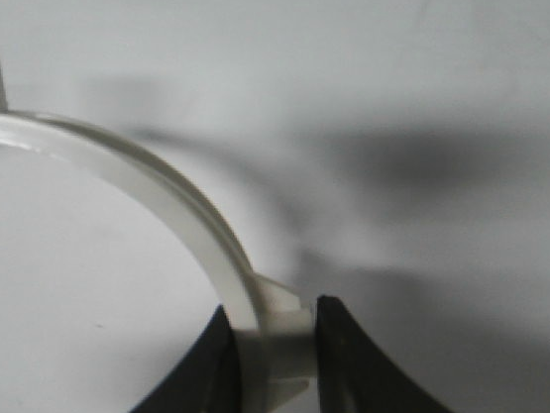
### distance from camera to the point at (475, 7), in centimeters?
15.2 centimeters.

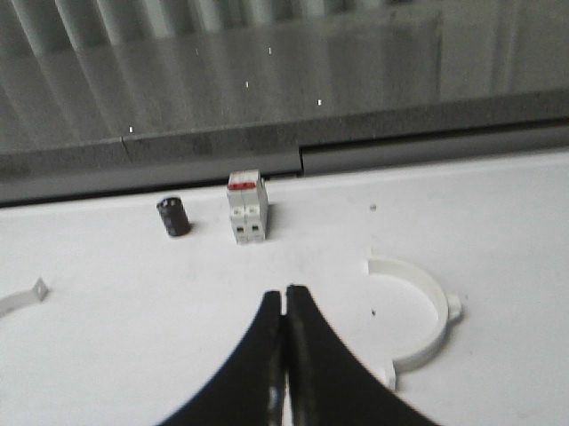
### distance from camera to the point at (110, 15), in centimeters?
103.4 centimeters.

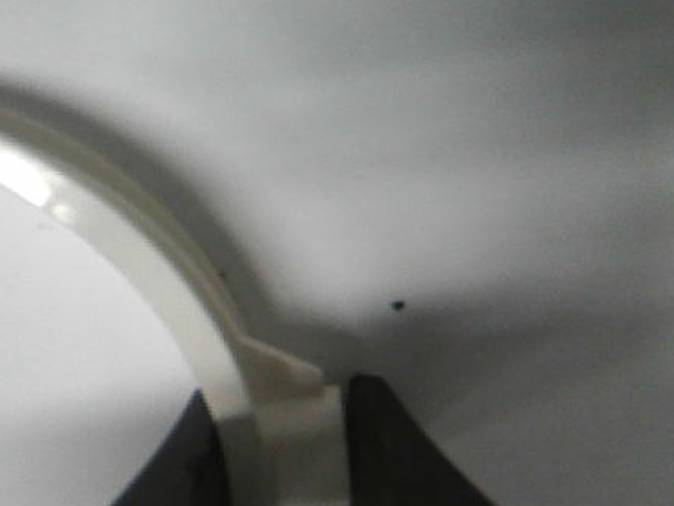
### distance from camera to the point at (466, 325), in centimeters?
12.9 centimeters.

